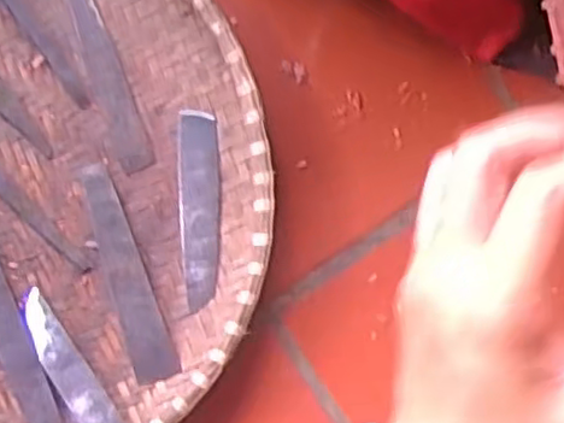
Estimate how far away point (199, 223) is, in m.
0.446
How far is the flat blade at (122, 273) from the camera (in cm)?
44.8
